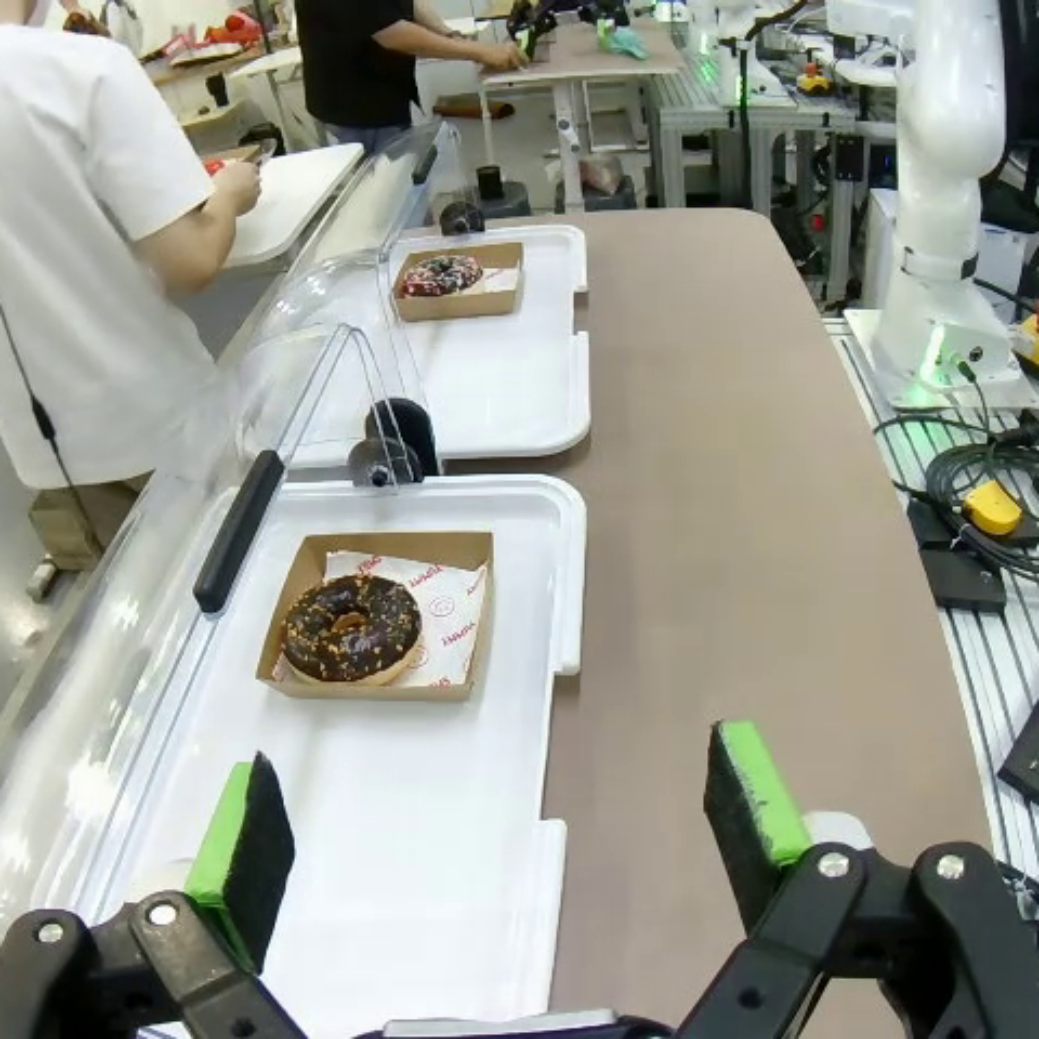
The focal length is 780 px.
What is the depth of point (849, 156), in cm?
210.1
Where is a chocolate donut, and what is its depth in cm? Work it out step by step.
Location: (351, 628)
Edges: (284, 630), (421, 630)
Size in the image = 421 - 284 = 137 px
Real size ≈ 9.0 cm
Distance = focal length × real size / size in the image = 780 × 9.0 / 137 = 51.2 cm
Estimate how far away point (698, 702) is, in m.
0.456
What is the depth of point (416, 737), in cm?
47.0
